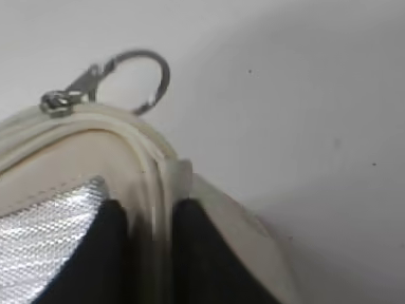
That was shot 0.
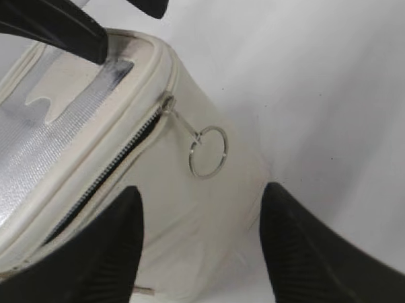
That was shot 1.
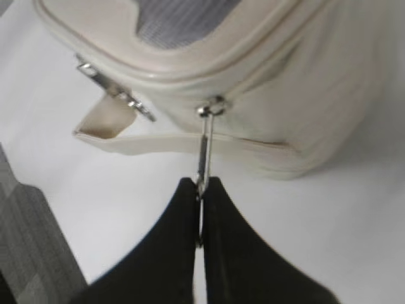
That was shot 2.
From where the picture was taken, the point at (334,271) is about 5.4 inches away.
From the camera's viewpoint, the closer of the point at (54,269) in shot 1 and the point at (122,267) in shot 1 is the point at (54,269) in shot 1.
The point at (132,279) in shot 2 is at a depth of 2.5 inches.
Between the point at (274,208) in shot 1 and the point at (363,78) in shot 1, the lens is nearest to the point at (274,208) in shot 1.
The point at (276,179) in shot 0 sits 8.7 inches from the camera.
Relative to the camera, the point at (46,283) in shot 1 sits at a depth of 2.6 inches.
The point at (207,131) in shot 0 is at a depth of 9.5 inches.
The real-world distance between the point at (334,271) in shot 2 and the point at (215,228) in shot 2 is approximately 3.3 inches.
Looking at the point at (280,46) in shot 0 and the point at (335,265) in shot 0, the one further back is the point at (280,46) in shot 0.
